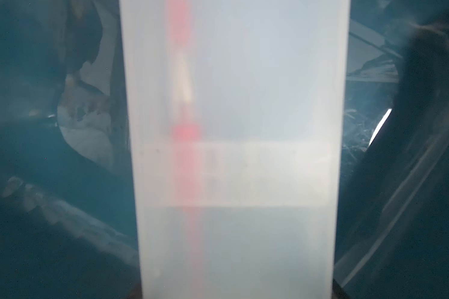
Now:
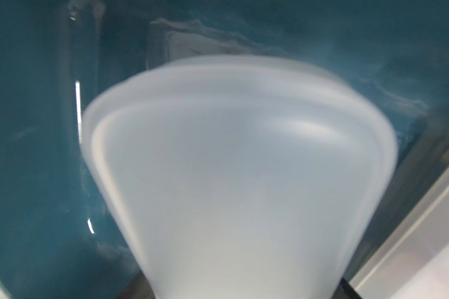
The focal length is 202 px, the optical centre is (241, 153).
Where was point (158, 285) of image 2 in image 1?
moved
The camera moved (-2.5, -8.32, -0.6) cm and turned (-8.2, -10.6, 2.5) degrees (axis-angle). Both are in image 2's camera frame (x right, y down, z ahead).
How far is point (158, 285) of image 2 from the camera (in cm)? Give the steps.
In image 1: it moved, so can't triangulate
Estimated depth ≈ 7.8 cm
